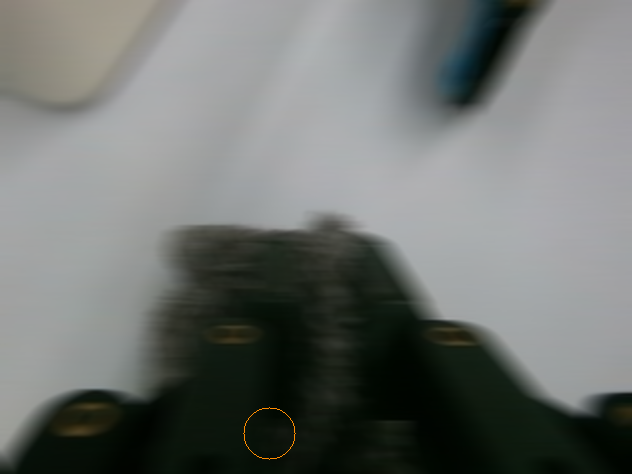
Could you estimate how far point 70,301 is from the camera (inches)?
Point 70,301 sits about 8.5 inches away.
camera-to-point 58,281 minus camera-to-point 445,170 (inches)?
Just about -1.4 inches.
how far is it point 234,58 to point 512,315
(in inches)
About 8.7 inches.
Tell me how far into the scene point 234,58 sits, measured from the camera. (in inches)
Looks like 10.5 inches.
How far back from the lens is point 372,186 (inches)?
About 9.7 inches.
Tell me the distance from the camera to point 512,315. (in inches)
The camera is 9.1 inches from point 512,315.
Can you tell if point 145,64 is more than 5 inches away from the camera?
yes
